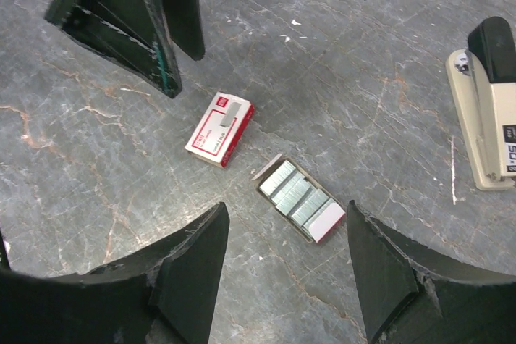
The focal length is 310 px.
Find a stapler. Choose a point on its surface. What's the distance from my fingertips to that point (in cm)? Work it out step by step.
Where the fingertips would meet: at (286, 210), depth ≈ 15.0 cm
Stapler: at (482, 65), depth ≈ 27.6 cm
Forward = object depth − fingertip depth = 27.6 − 15.0 = 12.6 cm
Right of the fingertips ≈ 17.3 cm
Down from the fingertips ≈ -11.4 cm
Distance = √(forward² + right² + down²) = √(12.6² + 17.3² + (-11.4)²) = 24.2 cm
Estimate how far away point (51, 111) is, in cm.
32.1
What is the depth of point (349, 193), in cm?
28.7
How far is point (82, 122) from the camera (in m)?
0.32
